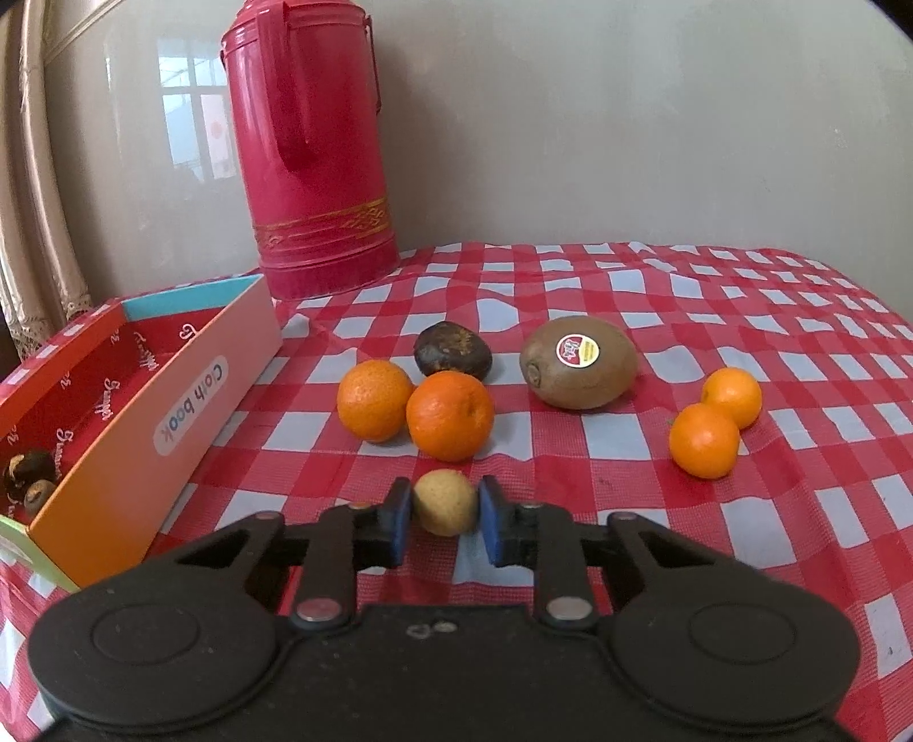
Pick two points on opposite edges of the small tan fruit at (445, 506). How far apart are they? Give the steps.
Real size ~ 2.3 cm
Endpoints: (445, 468), (445, 537)
Size in pixels = 537 - 468 = 69 px
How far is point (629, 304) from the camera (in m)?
0.300
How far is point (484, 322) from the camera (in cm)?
29.6
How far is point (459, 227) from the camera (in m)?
0.479
